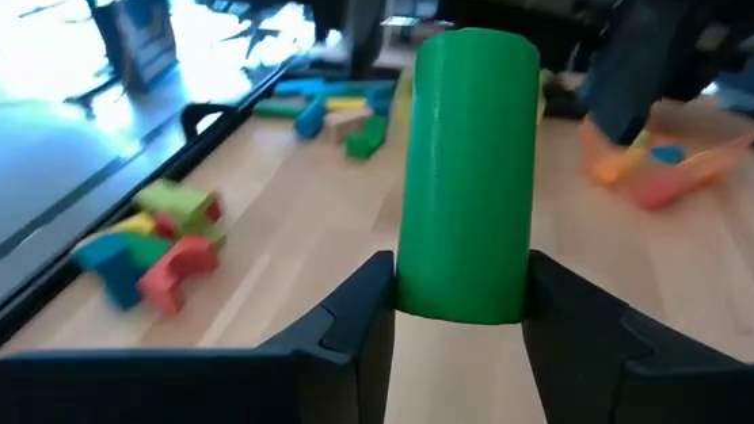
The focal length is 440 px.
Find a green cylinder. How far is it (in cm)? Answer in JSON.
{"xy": [469, 180], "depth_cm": 9.1}
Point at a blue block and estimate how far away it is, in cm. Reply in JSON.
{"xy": [309, 121], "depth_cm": 58.7}
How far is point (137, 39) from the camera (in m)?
2.463
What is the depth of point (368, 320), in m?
0.070
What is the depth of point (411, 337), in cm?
35.8
